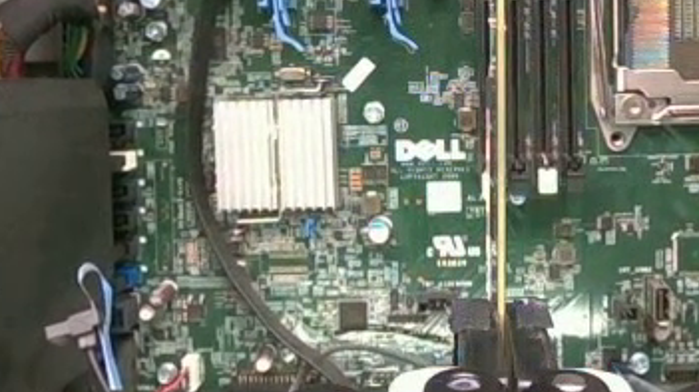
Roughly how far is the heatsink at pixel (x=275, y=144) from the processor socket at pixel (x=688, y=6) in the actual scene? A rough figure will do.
approx. 16 cm
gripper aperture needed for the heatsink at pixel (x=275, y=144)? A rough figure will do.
approx. 4 cm
